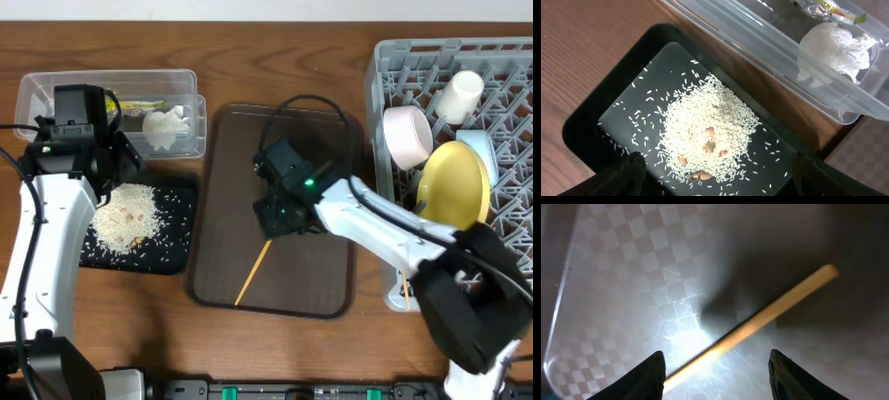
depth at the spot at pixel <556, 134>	24 cm
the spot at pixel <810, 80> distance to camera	22 cm
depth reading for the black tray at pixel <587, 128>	23 cm
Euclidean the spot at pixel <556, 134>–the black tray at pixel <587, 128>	5 cm
